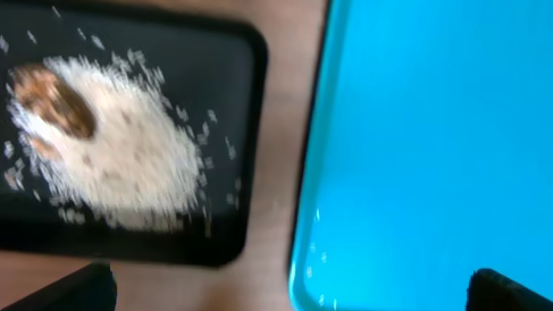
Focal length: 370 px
[request] What's the move from fingertips to the black tray at (207, 52), per gripper axis?
[reply] 65 mm left, then 17 mm up, then 213 mm forward.
[request] Is the small brown food scrap at (45, 95) to your left, gripper-wise?
[reply] Yes.
[request] what's the forward distance to the small brown food scrap at (45, 95) from the fingertips along the gripper's pointing direction
[reply] ~176 mm.
